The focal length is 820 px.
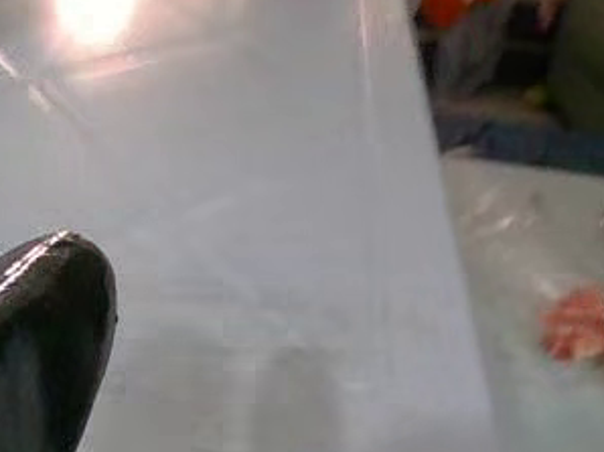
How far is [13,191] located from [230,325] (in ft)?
0.30

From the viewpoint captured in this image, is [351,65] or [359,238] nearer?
[359,238]

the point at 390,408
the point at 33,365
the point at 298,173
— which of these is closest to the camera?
the point at 33,365

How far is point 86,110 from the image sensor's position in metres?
0.31

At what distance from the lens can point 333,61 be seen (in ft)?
1.28

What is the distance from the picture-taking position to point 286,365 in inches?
8.00

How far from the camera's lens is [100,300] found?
99mm

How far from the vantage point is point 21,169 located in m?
0.27

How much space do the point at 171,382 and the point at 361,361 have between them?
0.05m

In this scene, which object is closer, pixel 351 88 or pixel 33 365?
pixel 33 365

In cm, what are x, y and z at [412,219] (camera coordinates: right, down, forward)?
(3.7, -0.2, 27.3)

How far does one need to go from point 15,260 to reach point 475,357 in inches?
5.94

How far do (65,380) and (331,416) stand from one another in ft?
0.36

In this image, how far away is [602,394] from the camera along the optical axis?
0.64 meters

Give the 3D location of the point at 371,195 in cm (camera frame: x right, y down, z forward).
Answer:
(2.4, -1.0, 28.3)

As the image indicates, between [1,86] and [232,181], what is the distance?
109mm

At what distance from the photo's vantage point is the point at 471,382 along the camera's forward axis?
0.21 meters

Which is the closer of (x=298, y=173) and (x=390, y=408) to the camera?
(x=390, y=408)

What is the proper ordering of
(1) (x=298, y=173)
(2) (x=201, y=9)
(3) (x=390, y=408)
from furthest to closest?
(2) (x=201, y=9) → (1) (x=298, y=173) → (3) (x=390, y=408)

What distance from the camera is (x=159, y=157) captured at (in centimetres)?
28.8

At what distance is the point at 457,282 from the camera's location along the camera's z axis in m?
0.24

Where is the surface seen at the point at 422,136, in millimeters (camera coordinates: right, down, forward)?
(49, -36, 331)

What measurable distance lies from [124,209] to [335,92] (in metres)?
0.14
